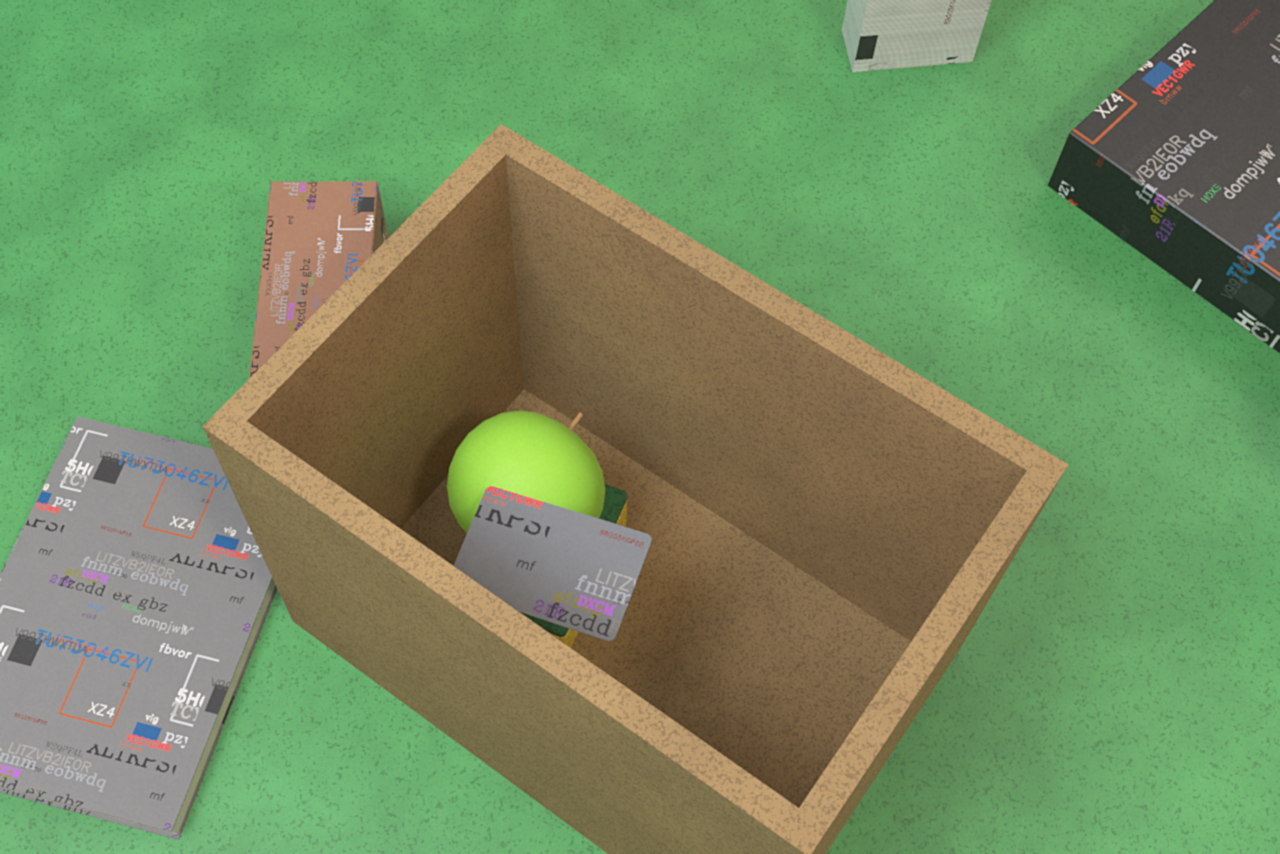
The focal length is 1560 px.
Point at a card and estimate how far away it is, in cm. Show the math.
Pixel: (553, 561)
Edges: (467, 534), (633, 589)
Size in pixels = sqrt((633 - 467)**2 + (589 - 534)**2) = 175 px
Actual size ~ 8.5 cm
Depth = focal length * actual size / size in pixels = 1560 * 8.5 / 175 = 75.8 cm
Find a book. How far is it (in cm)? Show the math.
Pixel: (125, 628)
Edges: (51, 805), (192, 444)
Size in pixels = sqrt((192 - 51)**2 + (805 - 444)**2) = 388 px
Actual size ~ 20.6 cm
Depth = focal length * actual size / size in pixels = 1560 * 20.6 / 388 = 82.8 cm
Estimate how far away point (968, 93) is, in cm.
102.8
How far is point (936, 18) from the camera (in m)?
1.00
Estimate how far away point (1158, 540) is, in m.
0.88
